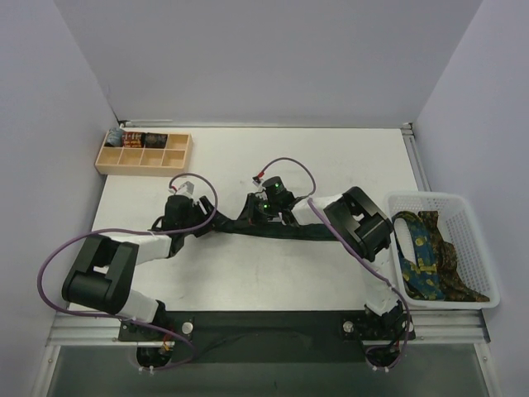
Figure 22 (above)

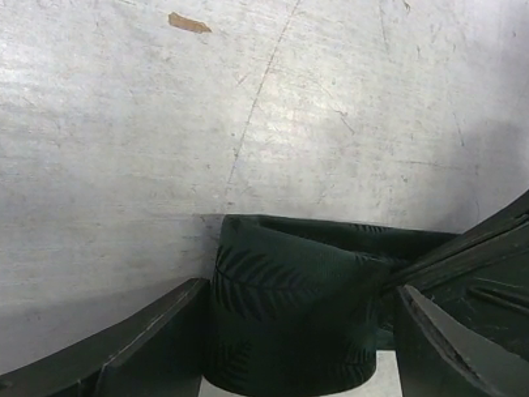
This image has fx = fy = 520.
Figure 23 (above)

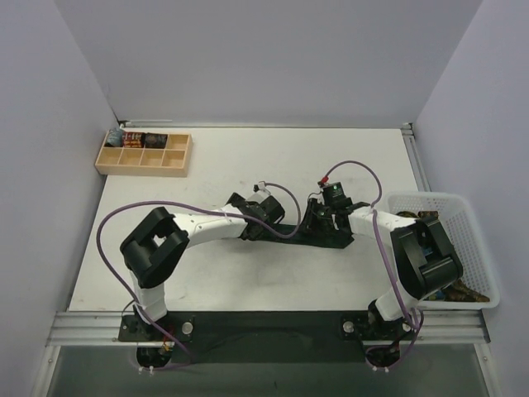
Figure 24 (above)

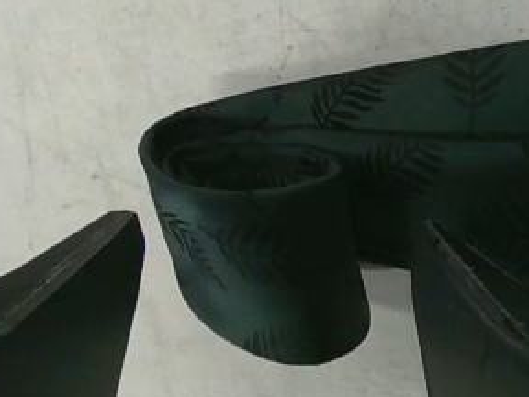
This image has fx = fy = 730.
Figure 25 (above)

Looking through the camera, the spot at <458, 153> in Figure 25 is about 6.2 inches away.
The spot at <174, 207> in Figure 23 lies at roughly 5.8 inches from the camera.
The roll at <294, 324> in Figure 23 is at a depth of 5.4 inches.
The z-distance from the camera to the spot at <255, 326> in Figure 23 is 5.3 inches.
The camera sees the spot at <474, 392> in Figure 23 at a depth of 2.7 inches.
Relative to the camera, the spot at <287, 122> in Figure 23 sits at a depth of 6.6 inches.
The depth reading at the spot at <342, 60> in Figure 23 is 7.0 inches.
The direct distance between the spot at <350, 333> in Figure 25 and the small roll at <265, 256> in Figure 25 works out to 1.2 inches.
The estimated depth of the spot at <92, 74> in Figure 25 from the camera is 10.4 inches.
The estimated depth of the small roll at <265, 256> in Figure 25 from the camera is 6.3 inches.
